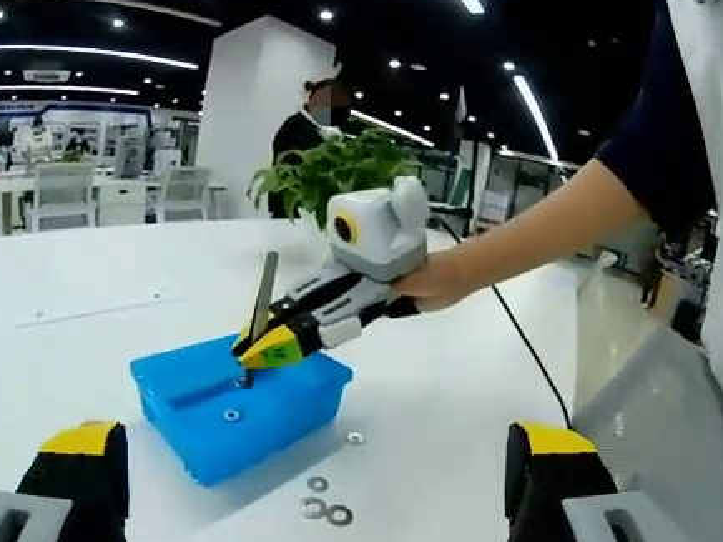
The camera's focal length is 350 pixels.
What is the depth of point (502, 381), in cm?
40.3
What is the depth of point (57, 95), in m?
4.03
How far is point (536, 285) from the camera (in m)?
0.96
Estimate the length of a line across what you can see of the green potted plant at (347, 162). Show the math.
Actual size ≈ 29.9 cm
Endpoints: (282, 203), (391, 136)
Apparent size = sqrt((391 - 282)^2 + (203 - 136)^2) = 128 px
